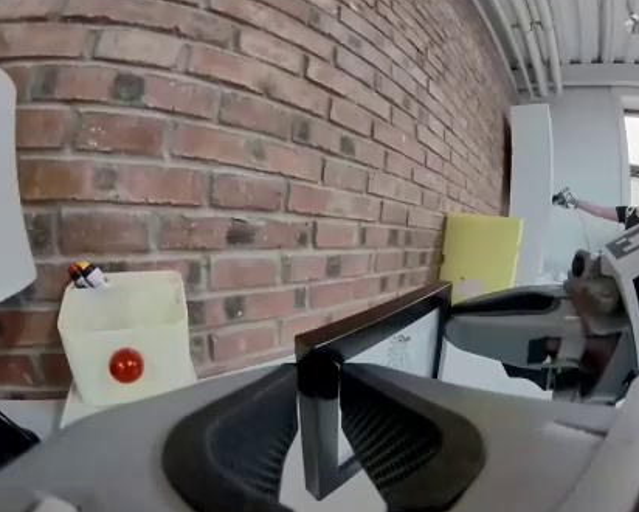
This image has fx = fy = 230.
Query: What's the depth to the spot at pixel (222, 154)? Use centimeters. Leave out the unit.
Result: 28.6
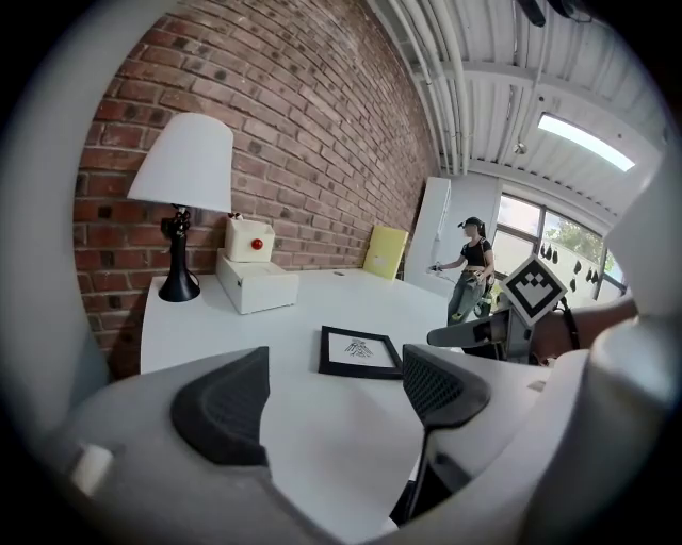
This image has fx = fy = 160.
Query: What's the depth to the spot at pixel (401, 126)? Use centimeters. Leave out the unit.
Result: 92.6
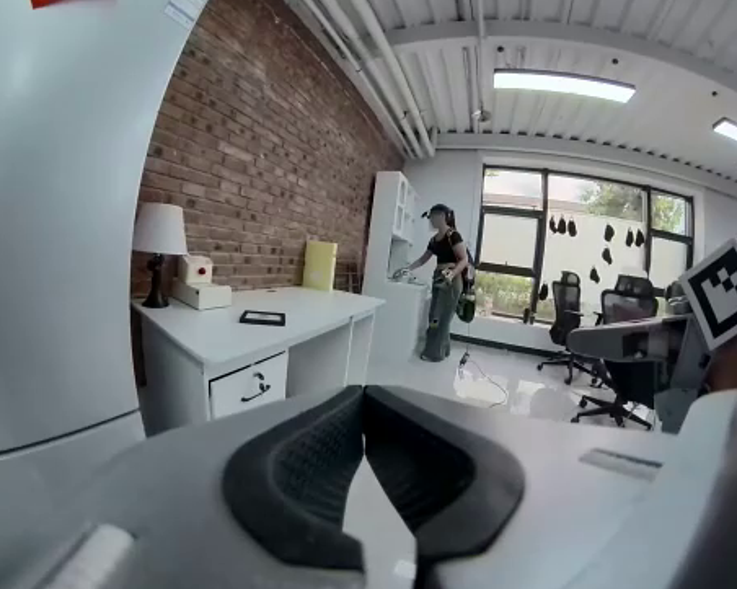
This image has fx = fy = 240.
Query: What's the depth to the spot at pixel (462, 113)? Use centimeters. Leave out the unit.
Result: 244.7
